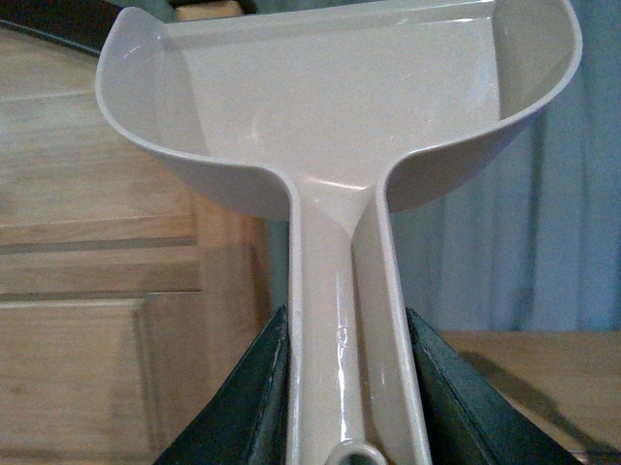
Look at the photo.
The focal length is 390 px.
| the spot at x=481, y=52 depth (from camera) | 0.213m |
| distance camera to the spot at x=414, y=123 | 0.203m |
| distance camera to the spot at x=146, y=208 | 0.355m |
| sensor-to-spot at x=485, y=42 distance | 0.215m |
